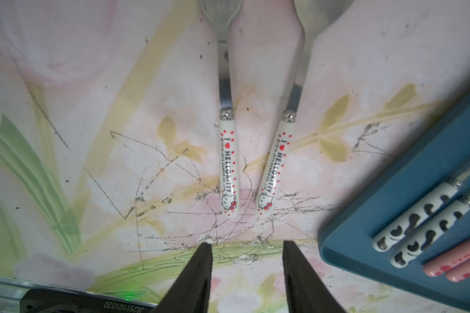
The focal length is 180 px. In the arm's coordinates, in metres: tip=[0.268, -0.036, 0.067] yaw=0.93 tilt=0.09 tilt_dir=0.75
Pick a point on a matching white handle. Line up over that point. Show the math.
Matching white handle: pixel (273, 167)
Where the gripper would land: (242, 185)
Error right in the picture: about 0.022 m
Error up in the picture: about 0.023 m
Picture right, in the arm's axes = (cos(yaw), sin(yaw)) = (cos(0.93), sin(0.93)) = (0.598, 0.802)
Picture up, in the arm's axes = (-sin(yaw), cos(yaw)) = (-0.802, 0.598)
Move = error right * picture right + error up * picture up = 0.022 * (0.598, 0.802) + 0.023 * (-0.802, 0.598) = (-0.005, 0.031) m
Goal = tip + move = (0.268, -0.036) + (-0.005, 0.031) = (0.263, -0.005) m
Length of the move = sqrt((-0.005)^2 + 0.031^2) = 0.031 m
Lined up before moving (within 0.02 m)? 0.031 >= 0.02, so no
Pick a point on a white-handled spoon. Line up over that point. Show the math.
White-handled spoon: pixel (229, 162)
Where the gripper would land: (242, 185)
Error right in the picture: about -0.008 m
Error up in the picture: about 0.028 m
Picture right, in the arm's axes = (cos(yaw), sin(yaw)) = (cos(0.93), sin(0.93)) = (0.598, 0.802)
Picture up, in the arm's axes = (-sin(yaw), cos(yaw)) = (-0.802, 0.598)
Move = error right * picture right + error up * picture up = -0.008 * (0.598, 0.802) + 0.028 * (-0.802, 0.598) = (-0.027, 0.010) m
Goal = tip + move = (0.268, -0.036) + (-0.027, 0.010) = (0.241, -0.026) m
Length of the move = sqrt((-0.027)^2 + 0.010^2) = 0.029 m
Lined up before moving (within 0.02 m)? 0.029 >= 0.02, so no
